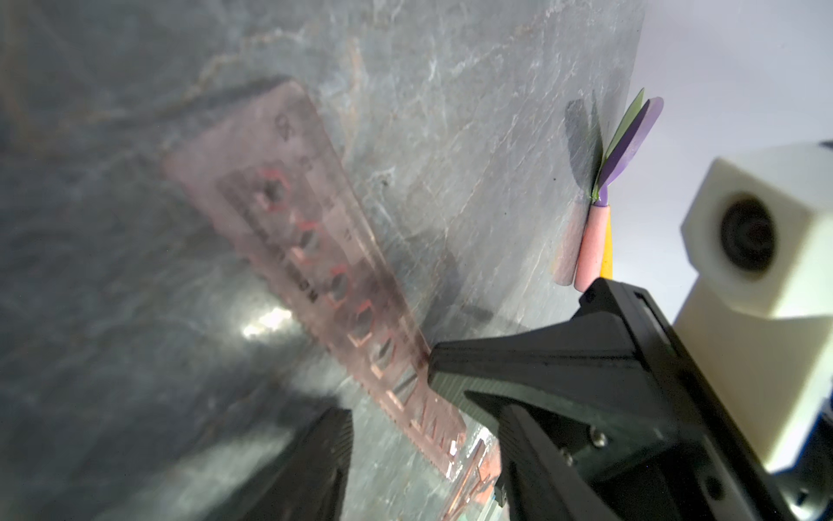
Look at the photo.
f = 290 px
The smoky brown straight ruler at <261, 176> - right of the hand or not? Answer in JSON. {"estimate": false}
